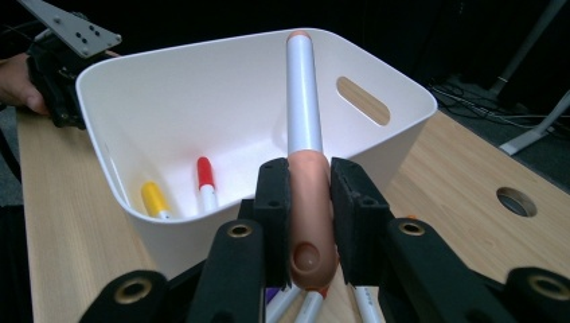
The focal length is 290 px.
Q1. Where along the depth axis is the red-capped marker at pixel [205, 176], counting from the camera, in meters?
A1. Maybe 0.320 meters.

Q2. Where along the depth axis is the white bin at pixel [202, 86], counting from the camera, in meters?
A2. Maybe 0.297 meters.

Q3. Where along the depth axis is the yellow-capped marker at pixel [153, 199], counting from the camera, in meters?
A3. Maybe 0.297 meters.

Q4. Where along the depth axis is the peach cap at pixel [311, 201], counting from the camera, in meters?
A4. Maybe 0.094 meters.

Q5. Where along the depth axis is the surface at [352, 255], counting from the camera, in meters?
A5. Maybe 0.074 meters.

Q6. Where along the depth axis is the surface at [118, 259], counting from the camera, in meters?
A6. Maybe 0.272 meters.

